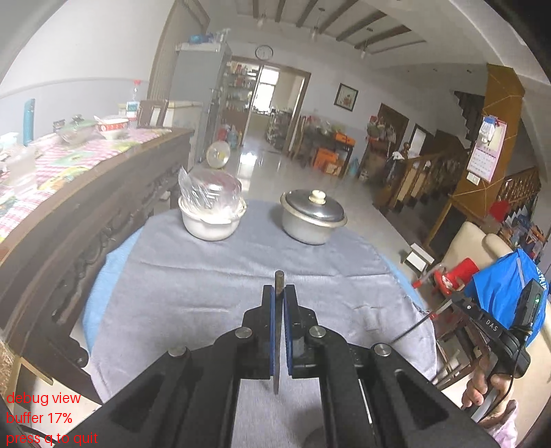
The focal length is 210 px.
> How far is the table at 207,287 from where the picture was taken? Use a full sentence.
Seen from the camera, the table at 207,287 lies at a depth of 41 cm.
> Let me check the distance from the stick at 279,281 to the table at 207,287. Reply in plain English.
Straight-line distance, the stick at 279,281 to the table at 207,287: 33 cm.
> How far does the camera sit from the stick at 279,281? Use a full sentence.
From the viewpoint of this photo, the stick at 279,281 is 13 cm away.
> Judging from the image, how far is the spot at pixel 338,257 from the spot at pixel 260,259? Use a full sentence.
The Euclidean distance from the spot at pixel 338,257 to the spot at pixel 260,259 measures 25 cm.
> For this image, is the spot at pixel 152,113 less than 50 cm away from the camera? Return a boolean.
false
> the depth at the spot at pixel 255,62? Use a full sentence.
The distance from the camera to the spot at pixel 255,62 is 327 cm.
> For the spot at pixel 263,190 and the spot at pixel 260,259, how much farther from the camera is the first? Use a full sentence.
The depth of the spot at pixel 263,190 exceeds that of the spot at pixel 260,259 by 196 cm.
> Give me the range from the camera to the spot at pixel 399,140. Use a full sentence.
From where the picture was taken, the spot at pixel 399,140 is about 434 cm away.
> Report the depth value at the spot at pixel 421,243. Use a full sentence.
Seen from the camera, the spot at pixel 421,243 lies at a depth of 217 cm.
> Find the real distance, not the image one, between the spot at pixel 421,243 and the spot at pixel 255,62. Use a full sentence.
A string stretched from the spot at pixel 421,243 to the spot at pixel 255,62 would measure 445 cm.
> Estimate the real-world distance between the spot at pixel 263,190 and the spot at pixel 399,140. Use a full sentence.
The estimated distance from the spot at pixel 399,140 to the spot at pixel 263,190 is 428 cm.
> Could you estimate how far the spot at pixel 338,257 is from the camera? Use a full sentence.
Seen from the camera, the spot at pixel 338,257 lies at a depth of 62 cm.
